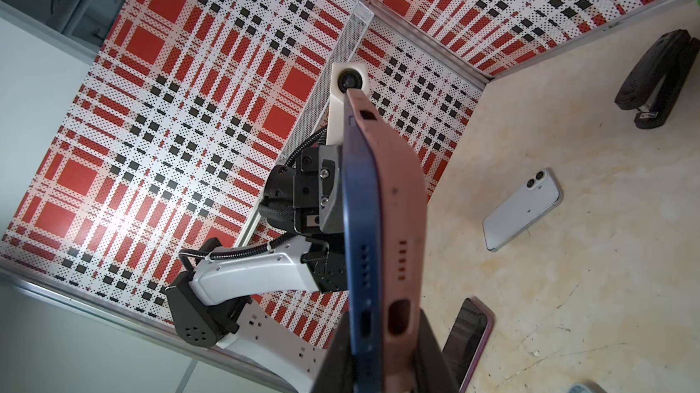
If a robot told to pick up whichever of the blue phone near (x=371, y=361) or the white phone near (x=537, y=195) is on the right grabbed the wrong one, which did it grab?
The blue phone
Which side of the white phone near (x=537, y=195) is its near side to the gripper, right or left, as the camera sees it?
Left
